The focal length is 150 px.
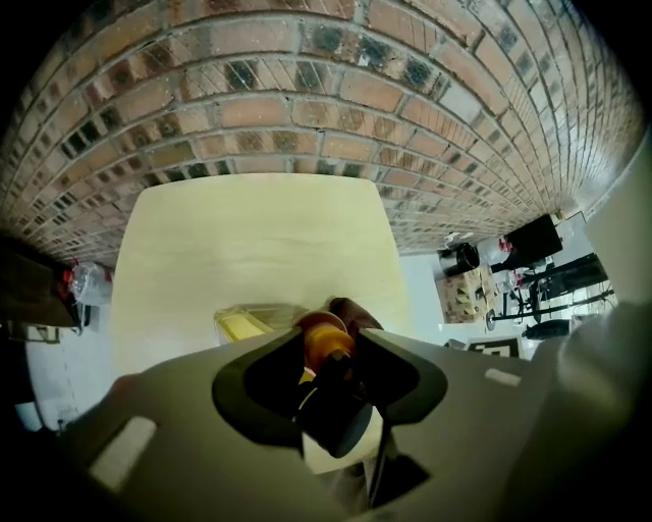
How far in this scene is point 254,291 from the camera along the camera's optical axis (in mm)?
221

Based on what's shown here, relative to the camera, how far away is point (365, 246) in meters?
0.295

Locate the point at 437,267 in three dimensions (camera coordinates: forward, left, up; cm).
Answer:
(129.9, -105.3, -11.2)

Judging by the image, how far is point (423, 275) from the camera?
1.228m

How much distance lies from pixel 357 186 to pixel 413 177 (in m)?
0.186

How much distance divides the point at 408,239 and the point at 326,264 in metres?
0.792

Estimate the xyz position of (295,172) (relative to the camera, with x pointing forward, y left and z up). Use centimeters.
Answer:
(32.4, 7.4, 19.1)

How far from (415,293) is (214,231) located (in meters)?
1.349

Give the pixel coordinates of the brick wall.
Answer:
(285, 92)

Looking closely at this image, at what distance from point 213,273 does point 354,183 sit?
13.78 inches

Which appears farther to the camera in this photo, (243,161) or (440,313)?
(440,313)

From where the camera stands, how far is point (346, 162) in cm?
31.8

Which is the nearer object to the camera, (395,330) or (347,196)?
(395,330)

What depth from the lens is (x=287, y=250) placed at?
256mm

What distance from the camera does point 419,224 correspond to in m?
0.697

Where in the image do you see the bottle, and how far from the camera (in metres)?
[323, 342], 0.095 metres

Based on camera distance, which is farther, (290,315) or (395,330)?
(395,330)

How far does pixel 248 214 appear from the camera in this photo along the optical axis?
0.261 meters

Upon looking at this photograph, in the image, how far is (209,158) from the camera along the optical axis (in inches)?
9.12
